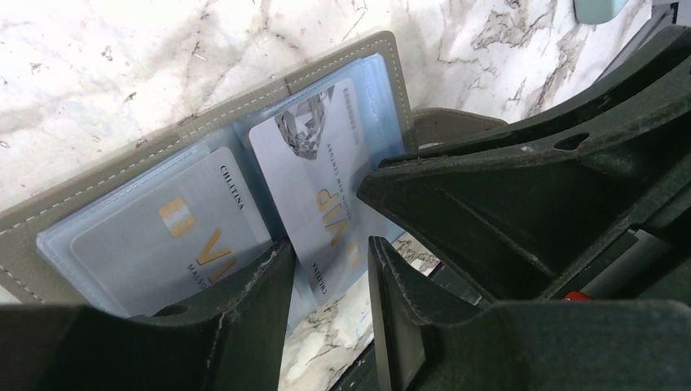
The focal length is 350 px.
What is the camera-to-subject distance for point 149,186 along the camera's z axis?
0.334 feet

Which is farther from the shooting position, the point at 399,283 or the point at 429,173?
the point at 429,173

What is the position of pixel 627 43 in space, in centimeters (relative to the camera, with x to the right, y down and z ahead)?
(29.2, -16.4, 36.7)

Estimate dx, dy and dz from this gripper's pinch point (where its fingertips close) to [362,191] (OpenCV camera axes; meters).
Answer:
(0.013, -0.022, 0.002)

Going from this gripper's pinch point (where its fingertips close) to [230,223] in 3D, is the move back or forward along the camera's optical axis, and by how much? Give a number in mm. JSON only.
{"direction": "back", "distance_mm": 25}

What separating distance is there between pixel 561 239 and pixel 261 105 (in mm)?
115

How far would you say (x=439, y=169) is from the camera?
0.129 metres

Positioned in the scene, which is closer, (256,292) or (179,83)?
(256,292)

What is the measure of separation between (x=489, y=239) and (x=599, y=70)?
31.5 centimetres

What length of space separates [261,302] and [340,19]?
0.380ft

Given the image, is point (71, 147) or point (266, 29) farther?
point (266, 29)

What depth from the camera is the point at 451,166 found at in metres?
0.127

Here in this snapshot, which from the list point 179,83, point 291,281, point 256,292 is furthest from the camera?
point 291,281

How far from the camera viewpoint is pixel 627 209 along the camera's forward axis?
9.9 cm

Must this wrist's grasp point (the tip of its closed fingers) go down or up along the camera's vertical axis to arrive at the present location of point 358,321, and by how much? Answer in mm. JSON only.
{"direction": "down", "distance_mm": 50}

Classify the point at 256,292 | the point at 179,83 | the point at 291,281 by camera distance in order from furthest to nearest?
1. the point at 291,281
2. the point at 179,83
3. the point at 256,292

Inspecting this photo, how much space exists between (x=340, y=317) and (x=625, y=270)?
12.7cm

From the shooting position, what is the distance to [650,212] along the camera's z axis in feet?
0.318

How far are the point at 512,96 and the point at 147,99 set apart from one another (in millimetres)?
228

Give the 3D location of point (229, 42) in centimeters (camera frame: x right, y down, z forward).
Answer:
(-4.1, -5.3, 11.9)

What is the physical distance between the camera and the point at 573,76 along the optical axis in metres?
0.303

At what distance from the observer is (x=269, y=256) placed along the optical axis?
0.382ft

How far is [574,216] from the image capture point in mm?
112

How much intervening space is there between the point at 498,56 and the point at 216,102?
0.601 ft

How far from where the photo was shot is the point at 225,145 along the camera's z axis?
120 millimetres

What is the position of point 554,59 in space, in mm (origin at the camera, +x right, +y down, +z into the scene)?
(160, -109, 273)

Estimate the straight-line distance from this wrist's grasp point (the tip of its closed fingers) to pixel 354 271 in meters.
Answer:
0.033
